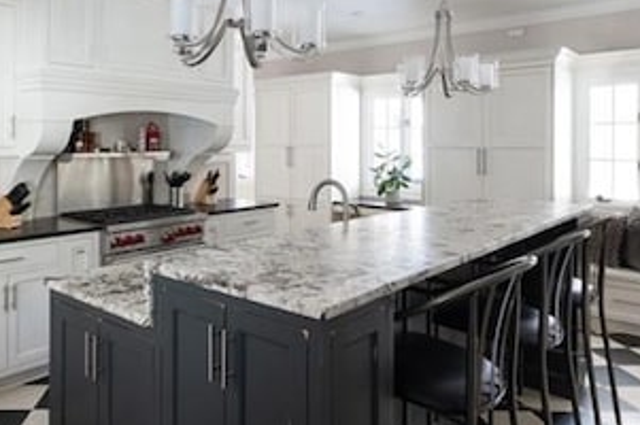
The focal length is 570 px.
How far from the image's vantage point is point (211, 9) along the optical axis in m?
4.50

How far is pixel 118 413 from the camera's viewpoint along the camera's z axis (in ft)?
6.18

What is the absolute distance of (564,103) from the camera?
5.35 meters

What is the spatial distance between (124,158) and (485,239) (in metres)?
2.96

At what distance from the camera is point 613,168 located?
5488 mm

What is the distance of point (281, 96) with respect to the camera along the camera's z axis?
6.55m

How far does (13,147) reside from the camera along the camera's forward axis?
11.0ft

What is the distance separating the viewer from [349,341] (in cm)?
148

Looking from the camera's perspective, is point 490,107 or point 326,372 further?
point 490,107

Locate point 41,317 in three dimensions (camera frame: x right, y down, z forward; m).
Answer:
(-1.70, 0.64, 3.31)

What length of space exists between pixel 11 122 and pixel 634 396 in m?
4.04

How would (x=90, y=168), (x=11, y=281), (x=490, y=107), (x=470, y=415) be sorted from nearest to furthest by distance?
(x=470, y=415), (x=11, y=281), (x=90, y=168), (x=490, y=107)

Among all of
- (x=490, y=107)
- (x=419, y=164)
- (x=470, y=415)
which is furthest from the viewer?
(x=419, y=164)

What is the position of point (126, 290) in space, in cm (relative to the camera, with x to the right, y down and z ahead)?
(-72, 28, 205)

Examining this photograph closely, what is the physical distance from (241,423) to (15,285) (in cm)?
222

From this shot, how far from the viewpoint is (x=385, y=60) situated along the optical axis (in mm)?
6585

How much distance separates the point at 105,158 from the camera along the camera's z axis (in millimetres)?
4150

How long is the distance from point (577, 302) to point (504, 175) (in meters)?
2.39

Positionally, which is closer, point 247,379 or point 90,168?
point 247,379

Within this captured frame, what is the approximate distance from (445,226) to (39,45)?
2565 mm

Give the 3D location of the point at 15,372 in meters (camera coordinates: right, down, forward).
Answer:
(-1.79, 0.94, 3.20)

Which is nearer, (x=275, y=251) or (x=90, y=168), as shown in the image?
(x=275, y=251)

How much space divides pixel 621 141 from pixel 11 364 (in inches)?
201
